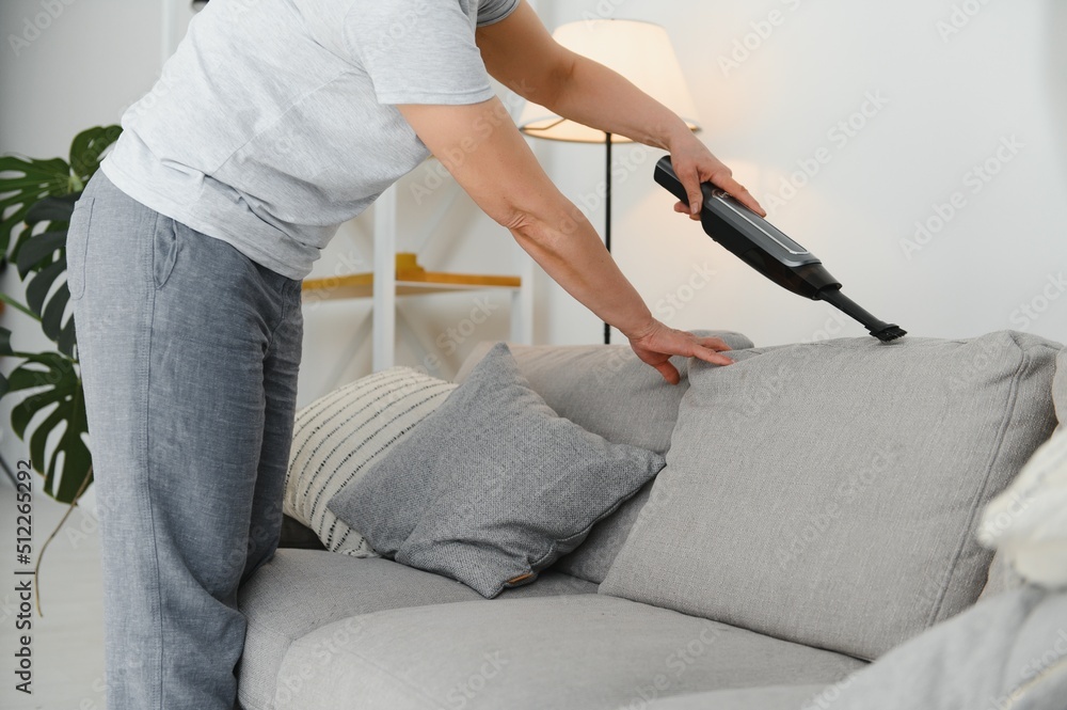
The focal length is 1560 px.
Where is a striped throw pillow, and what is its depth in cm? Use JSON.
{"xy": [351, 444], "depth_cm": 291.5}
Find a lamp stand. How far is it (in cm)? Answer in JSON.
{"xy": [608, 221], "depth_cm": 350.2}
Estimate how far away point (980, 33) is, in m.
2.88
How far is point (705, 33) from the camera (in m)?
3.47
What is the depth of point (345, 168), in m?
2.37
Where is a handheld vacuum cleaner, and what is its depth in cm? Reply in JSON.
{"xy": [770, 250], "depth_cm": 239.2}
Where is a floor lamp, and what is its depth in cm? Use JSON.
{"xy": [637, 67], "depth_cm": 329.2}
